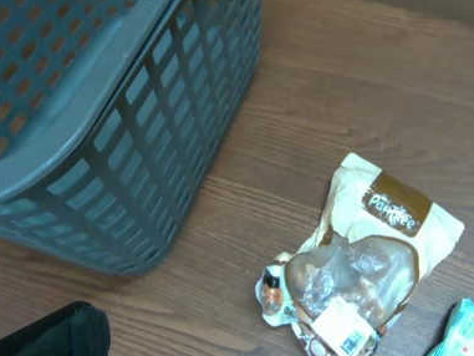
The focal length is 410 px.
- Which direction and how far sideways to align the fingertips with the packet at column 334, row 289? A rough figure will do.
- Right: 4 cm
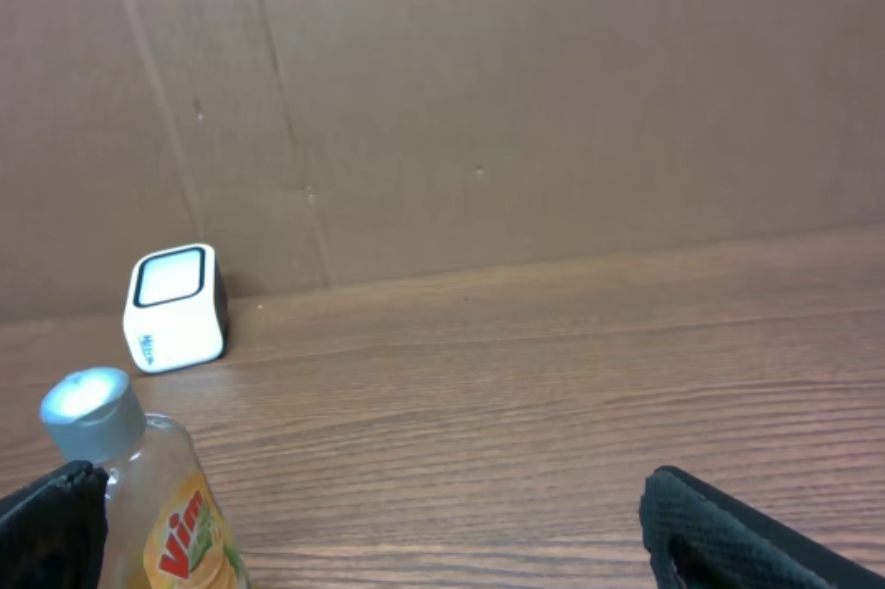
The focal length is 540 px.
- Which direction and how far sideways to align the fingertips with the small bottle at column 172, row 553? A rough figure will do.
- Left: 9 cm
